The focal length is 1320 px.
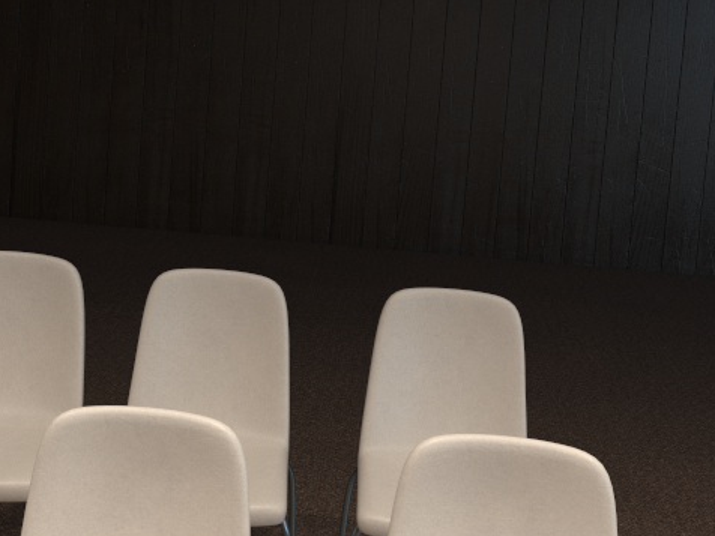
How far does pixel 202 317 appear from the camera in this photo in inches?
139

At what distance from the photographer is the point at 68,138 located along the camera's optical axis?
8.55 m

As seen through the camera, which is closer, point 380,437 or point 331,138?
point 380,437

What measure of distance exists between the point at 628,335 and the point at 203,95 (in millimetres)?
3179

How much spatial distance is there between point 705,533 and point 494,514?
226 cm

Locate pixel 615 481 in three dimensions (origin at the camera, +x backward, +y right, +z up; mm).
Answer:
(-4869, 905, -743)

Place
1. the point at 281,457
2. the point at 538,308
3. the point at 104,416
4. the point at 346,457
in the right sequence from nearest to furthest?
the point at 104,416 → the point at 281,457 → the point at 346,457 → the point at 538,308

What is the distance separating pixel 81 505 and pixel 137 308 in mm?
4293

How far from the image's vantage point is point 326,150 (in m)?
8.55

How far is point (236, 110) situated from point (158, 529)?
20.6ft

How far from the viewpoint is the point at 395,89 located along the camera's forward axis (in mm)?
8465

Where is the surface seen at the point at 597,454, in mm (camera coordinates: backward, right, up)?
(-5132, 890, -685)

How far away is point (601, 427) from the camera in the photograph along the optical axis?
5.45 meters

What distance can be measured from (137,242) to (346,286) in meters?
1.51

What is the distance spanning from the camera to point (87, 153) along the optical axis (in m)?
8.57

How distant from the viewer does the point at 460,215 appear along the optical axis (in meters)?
8.63

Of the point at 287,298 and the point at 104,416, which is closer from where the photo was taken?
the point at 104,416

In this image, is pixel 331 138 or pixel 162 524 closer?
pixel 162 524

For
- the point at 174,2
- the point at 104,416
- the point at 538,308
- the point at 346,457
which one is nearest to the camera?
the point at 104,416

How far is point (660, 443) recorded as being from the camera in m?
5.32

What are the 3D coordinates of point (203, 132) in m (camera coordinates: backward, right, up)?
(-8.54, -1.01, 0.88)

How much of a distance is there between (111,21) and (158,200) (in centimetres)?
122

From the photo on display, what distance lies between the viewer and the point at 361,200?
862cm
